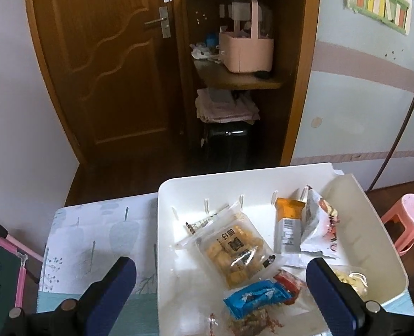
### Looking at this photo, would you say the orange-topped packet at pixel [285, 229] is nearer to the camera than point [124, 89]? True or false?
true

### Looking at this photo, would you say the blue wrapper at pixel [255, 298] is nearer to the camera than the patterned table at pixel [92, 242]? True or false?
true

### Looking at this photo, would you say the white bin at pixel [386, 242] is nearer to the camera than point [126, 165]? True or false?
true

